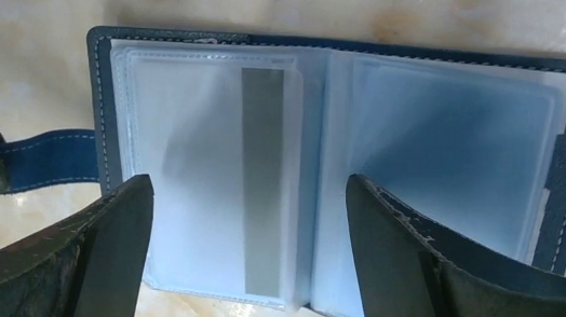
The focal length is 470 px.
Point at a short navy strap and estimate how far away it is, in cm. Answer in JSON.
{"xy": [50, 160], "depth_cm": 16.5}
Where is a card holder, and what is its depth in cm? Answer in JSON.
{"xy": [243, 115], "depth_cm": 14.7}
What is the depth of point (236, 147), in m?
0.15
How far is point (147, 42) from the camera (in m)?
0.15
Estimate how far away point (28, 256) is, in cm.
8.2
